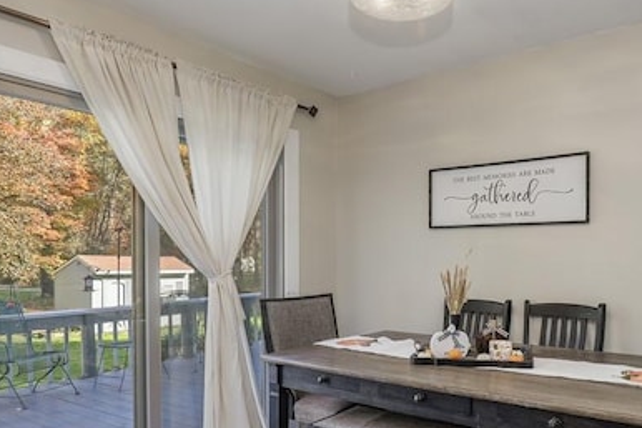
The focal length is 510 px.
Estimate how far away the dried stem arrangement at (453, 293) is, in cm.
254.9
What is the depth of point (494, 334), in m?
2.39
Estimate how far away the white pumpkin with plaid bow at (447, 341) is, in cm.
233.0
